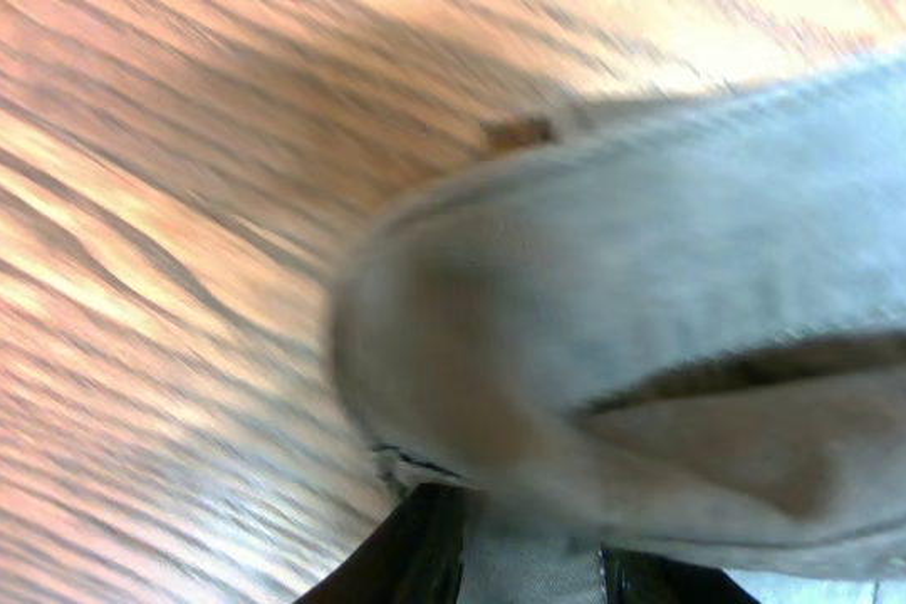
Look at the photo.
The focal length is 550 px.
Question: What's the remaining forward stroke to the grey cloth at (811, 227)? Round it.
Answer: about 2 centimeters

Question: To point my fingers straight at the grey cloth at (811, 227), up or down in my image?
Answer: up

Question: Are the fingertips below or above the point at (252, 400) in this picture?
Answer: below

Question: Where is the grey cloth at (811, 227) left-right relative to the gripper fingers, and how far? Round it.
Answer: right by 5 centimeters

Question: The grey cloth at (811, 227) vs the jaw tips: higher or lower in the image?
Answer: higher

